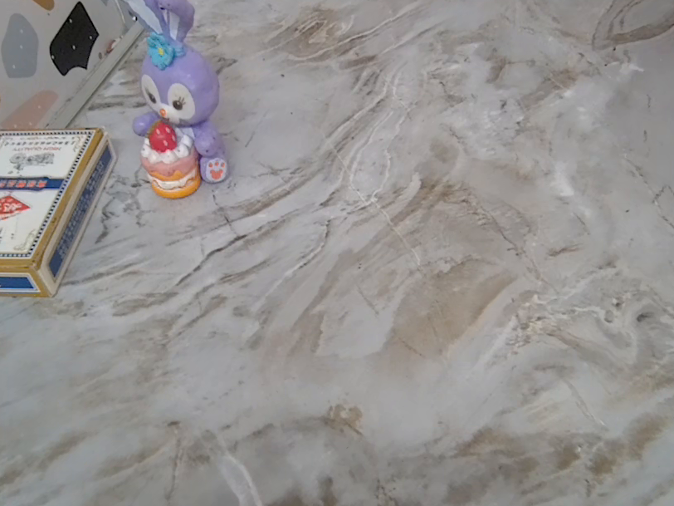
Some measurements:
From where the picture was taken, the card box located at (10, 213) is about 25 centimetres away.
The estimated depth of the purple bunny toy located at (173, 90) from the camera is 25 centimetres.
The Euclidean distance from pixel (395, 401) to the card box located at (10, 213) measures 19 centimetres.
The camera is separated from pixel (168, 110) by 26 centimetres.
